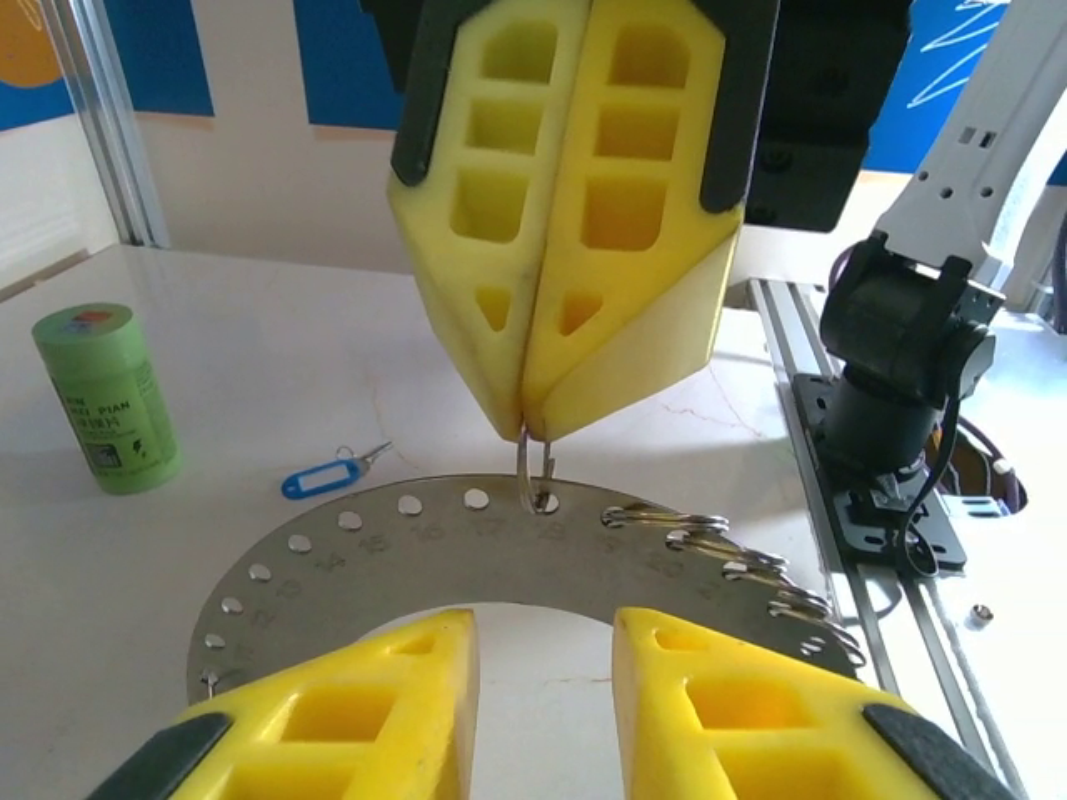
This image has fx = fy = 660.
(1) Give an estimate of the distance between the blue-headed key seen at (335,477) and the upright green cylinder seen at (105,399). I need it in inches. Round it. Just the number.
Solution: 5
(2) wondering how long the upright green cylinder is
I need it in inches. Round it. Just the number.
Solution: 5
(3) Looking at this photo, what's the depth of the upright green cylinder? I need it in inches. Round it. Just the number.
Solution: 14
